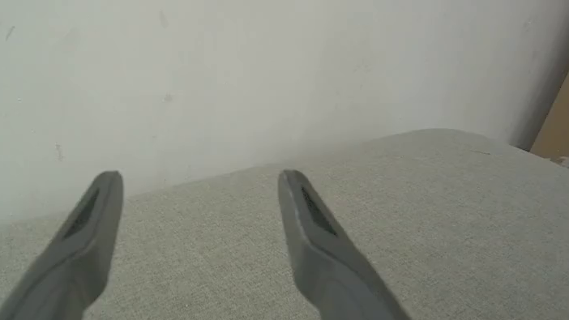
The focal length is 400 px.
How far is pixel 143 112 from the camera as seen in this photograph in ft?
1.395

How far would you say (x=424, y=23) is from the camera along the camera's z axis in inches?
25.52

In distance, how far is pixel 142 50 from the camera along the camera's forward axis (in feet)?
1.291

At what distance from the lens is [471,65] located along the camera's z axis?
77.9 cm

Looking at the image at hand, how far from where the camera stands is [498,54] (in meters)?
0.818

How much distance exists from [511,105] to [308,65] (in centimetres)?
61.1

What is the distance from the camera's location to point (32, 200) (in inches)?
15.45

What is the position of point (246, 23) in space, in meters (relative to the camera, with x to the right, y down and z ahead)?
(-0.044, -0.160, 0.457)

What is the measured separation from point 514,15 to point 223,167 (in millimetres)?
636

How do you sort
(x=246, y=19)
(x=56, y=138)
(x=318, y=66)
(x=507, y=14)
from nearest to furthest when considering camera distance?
(x=56, y=138), (x=246, y=19), (x=318, y=66), (x=507, y=14)

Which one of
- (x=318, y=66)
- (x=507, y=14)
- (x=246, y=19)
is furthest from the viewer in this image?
(x=507, y=14)

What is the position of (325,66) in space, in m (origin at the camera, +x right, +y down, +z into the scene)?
(0.055, -0.130, 0.563)

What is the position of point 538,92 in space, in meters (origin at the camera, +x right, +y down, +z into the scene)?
(0.575, -0.157, 0.999)

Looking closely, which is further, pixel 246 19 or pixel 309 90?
pixel 309 90

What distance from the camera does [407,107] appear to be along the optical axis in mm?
717

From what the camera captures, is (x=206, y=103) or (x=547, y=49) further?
(x=547, y=49)

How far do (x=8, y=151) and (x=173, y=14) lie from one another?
0.715 ft

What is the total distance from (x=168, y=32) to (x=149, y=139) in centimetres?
12.5

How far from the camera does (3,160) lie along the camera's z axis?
356mm

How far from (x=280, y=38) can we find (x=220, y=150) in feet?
0.529

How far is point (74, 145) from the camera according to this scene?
0.393m

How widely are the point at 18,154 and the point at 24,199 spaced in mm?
54

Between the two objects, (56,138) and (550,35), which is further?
(550,35)
